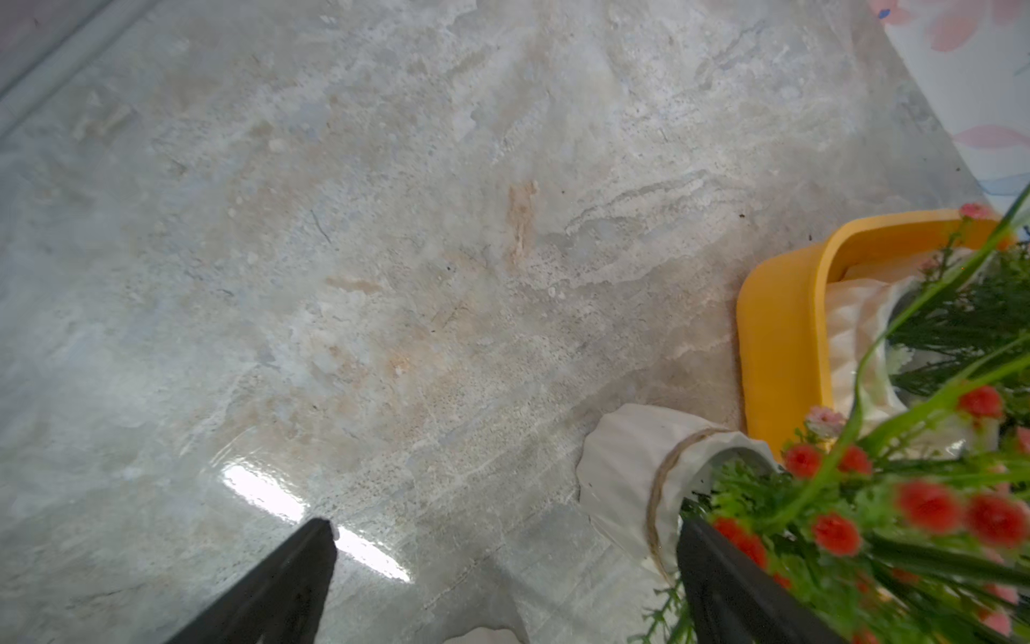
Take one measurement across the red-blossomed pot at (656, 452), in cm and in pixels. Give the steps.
Physical size ≈ 8.9 cm
Edges: (601, 532), (709, 421)
Size in pixels = √((709 - 601)² + (532 - 421)²) = 155 px
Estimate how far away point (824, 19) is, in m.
0.323
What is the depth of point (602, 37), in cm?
25.0
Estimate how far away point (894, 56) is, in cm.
35.4
